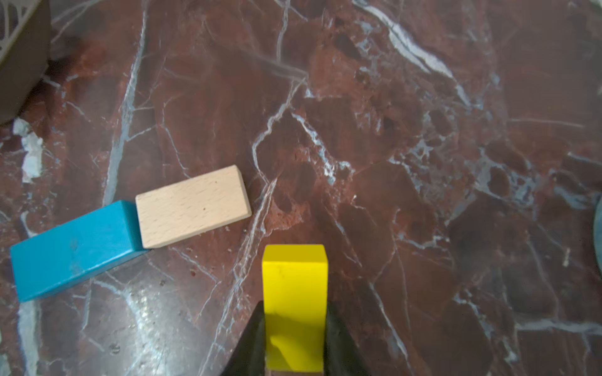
Prompt: Estimate the distance from the camera to the point at <375, 145>. In cm, please.
Response: 15.0 centimeters

Prompt: What is the distance between the camera and the point at <245, 304>? In cm, please.
Response: 12.4 centimeters

Prompt: Not the pixel distance, the real one: how far is the point at <245, 304> from the point at <153, 152>? In cm, please.
Response: 11.0 centimeters

Prompt: Can you estimate how far the point at <43, 102> is from the point at <467, 171>? In cm, please.
Response: 29.9 centimeters

Prompt: From where this photo was taken, how far away is the point at <153, 152>? In cm, please.
Response: 14.2 centimeters

